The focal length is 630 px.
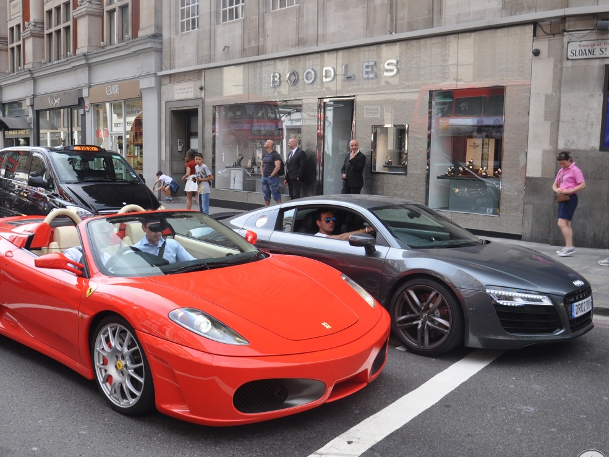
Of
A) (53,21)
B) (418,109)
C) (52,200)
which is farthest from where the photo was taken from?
(53,21)

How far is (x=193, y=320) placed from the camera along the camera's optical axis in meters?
3.76

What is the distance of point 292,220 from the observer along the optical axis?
700 cm

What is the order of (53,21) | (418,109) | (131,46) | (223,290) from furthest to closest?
(53,21), (131,46), (418,109), (223,290)

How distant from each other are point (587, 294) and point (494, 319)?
1.04 metres

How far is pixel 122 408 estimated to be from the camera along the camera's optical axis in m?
4.03

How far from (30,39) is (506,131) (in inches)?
1062

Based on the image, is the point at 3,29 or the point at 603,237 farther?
the point at 3,29

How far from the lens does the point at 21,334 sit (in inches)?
199

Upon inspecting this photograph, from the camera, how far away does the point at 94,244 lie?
183 inches

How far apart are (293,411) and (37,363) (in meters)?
2.59

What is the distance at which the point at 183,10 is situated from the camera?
812 inches

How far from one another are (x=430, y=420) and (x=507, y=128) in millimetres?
9274

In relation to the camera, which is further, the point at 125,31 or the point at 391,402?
the point at 125,31

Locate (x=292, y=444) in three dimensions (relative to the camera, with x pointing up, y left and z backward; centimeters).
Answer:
(-127, 7, -369)

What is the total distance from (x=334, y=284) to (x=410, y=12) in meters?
10.5

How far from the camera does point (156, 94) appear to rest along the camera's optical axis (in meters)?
21.7

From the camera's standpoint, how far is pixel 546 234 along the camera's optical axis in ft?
38.9

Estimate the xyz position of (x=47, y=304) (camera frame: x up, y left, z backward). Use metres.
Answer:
(-0.58, 1.94, -4.66)

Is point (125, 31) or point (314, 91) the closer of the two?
point (314, 91)

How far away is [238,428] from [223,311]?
734 millimetres

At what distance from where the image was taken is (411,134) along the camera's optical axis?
13.8 m

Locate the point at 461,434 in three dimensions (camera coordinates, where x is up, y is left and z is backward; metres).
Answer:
(-1.26, -0.95, -3.90)
